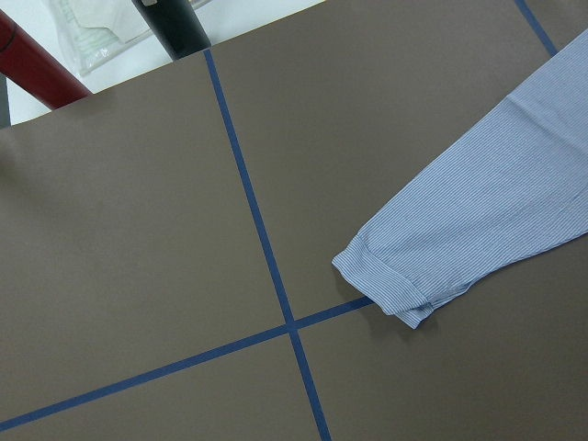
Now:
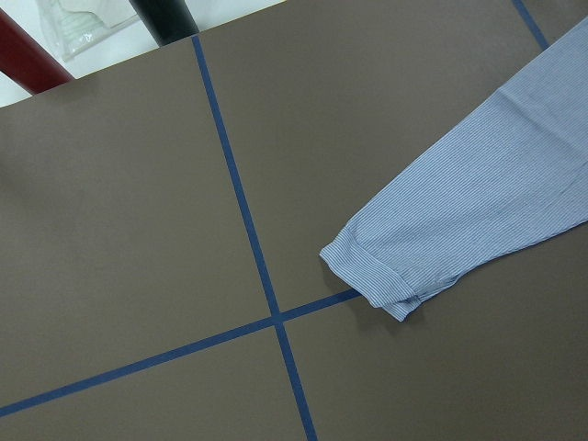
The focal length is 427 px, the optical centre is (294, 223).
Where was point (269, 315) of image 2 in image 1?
[284, 323]
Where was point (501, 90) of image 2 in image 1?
[510, 97]
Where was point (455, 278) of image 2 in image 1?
[468, 285]
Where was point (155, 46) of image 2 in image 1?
[169, 60]
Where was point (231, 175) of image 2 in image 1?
[245, 185]
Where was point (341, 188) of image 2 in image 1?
[352, 197]
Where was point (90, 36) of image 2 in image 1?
[106, 51]
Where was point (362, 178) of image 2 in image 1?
[373, 187]
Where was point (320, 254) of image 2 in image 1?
[332, 262]
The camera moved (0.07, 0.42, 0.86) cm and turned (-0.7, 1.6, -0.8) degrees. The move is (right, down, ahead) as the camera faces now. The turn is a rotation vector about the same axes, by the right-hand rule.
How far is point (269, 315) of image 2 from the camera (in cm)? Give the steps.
Match in image 1: (284, 323)
Lens distortion: small
Without the rotation = (284, 323) rotated by (0.7, -1.6, 0.8) degrees = (271, 317)
Disparity in x = 271 - 269 = 2 px, too small to triangulate
Estimated depth ≈ 46.5 cm
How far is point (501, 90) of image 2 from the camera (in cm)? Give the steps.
Match in image 1: (510, 97)
Lens distortion: small
Without the rotation = (510, 97) rotated by (0.7, -1.6, 0.8) degrees = (498, 96)
Disparity in y = 96 - 90 = 6 px, too small to triangulate
Estimated depth ≈ 49.4 cm
